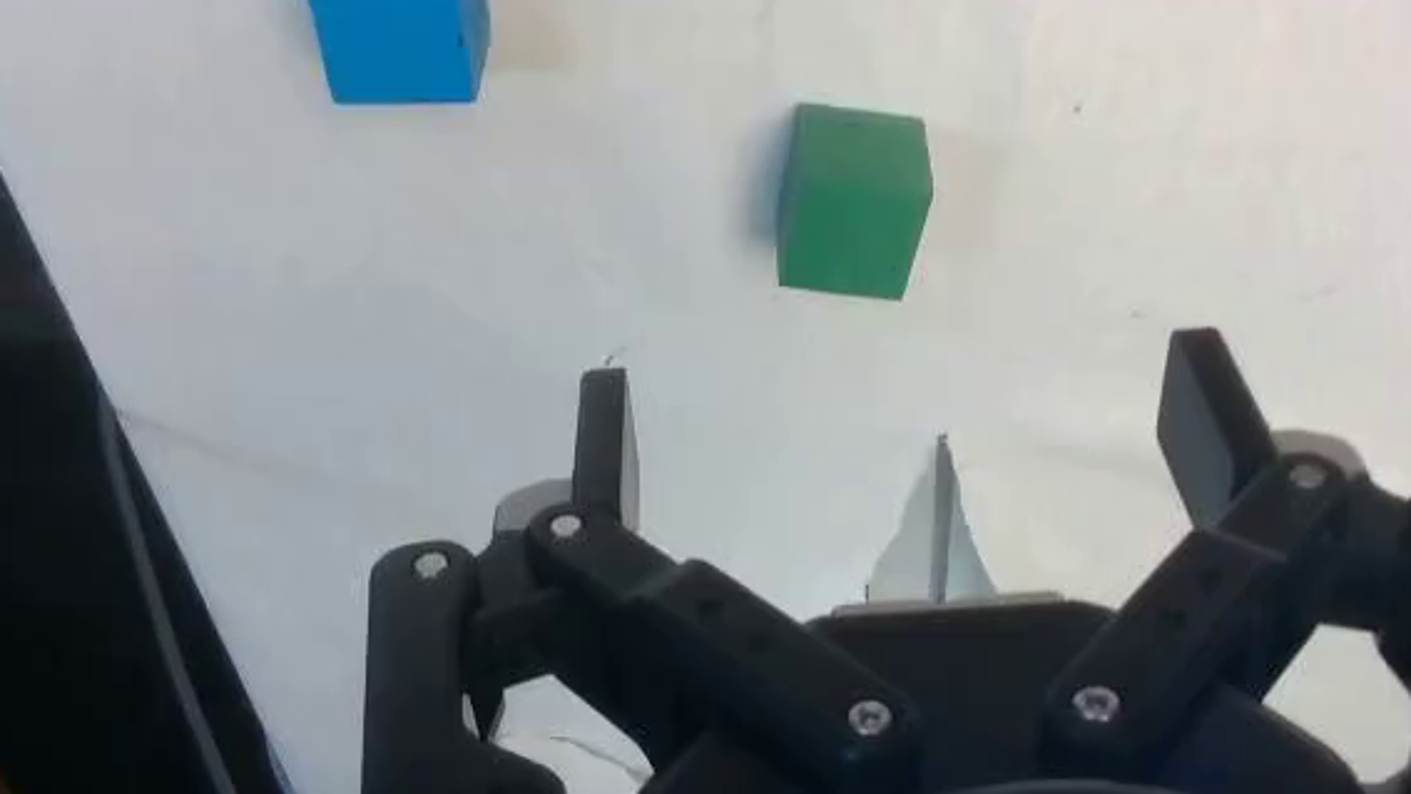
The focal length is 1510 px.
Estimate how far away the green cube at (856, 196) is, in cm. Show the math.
Actual span ≈ 6.6 cm
Endpoints: (843, 291), (868, 114)
Apparent span = √((868 - 843)² + (291 - 114)²) = 179 px
Distance from the camera = focal length × actual span / apparent span = 1510 × 6.6 / 179 = 55.7 cm
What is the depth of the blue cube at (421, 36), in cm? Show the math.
Actual span ≈ 5.9 cm
Endpoints: (319, 36), (488, 36)
Apparent span = 488 - 319 = 169 px
Distance from the camera = focal length × actual span / apparent span = 1510 × 5.9 / 169 = 52.7 cm
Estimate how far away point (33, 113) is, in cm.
58.3
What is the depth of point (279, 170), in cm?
60.1
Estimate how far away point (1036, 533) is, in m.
0.742
